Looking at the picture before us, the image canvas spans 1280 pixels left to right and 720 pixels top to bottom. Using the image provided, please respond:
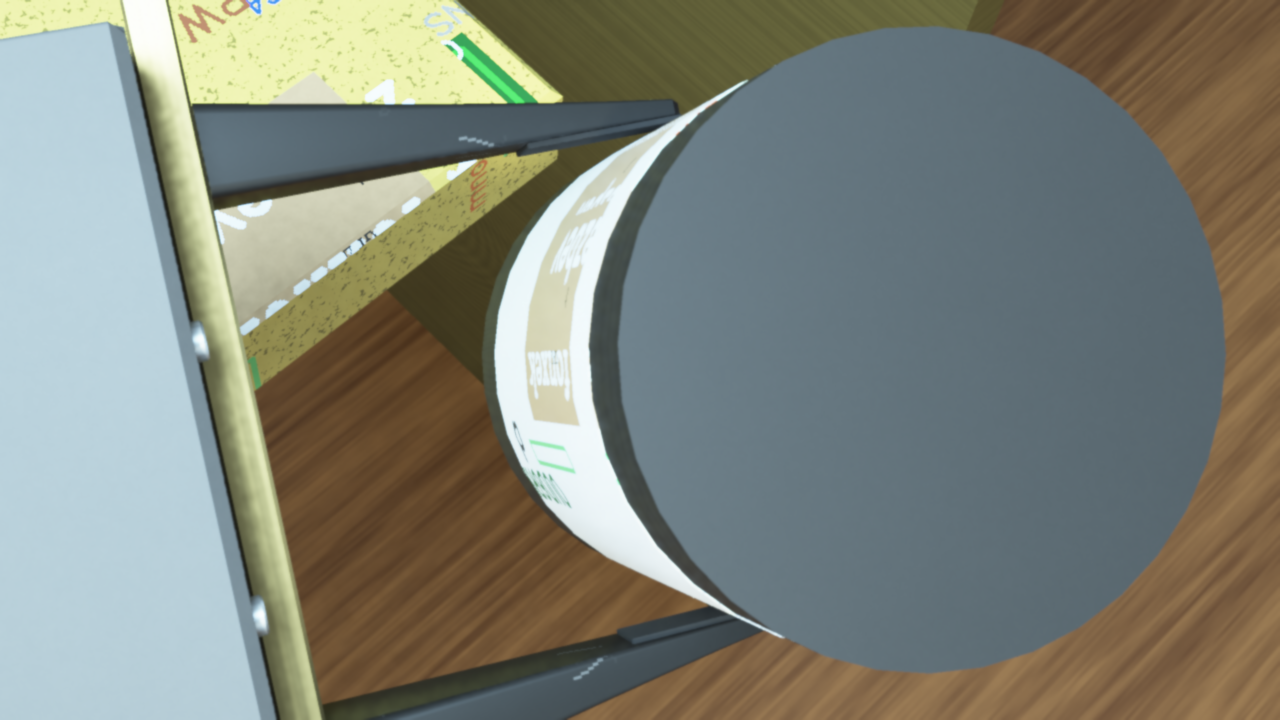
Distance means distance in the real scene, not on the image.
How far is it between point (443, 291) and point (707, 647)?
87.9cm

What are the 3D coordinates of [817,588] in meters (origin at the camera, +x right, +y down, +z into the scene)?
(0.018, 0.023, 0.187)

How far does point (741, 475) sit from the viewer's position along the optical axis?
0.19 metres

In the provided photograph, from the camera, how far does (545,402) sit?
225 millimetres

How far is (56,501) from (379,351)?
967mm

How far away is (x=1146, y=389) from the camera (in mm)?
196

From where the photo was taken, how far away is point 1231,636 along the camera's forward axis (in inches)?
44.77

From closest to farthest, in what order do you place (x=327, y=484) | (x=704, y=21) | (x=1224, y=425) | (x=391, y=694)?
(x=391, y=694) < (x=704, y=21) < (x=327, y=484) < (x=1224, y=425)

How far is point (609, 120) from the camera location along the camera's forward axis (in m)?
0.25

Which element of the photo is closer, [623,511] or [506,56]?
[623,511]

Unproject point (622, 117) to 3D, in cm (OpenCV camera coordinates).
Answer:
(-0.2, -3.3, 24.7)

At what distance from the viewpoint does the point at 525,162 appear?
1.416ft

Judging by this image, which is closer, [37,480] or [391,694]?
[37,480]

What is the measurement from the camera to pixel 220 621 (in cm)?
21.6

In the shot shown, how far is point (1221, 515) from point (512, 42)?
598mm

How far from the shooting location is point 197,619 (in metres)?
0.21

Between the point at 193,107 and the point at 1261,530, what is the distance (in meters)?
1.05
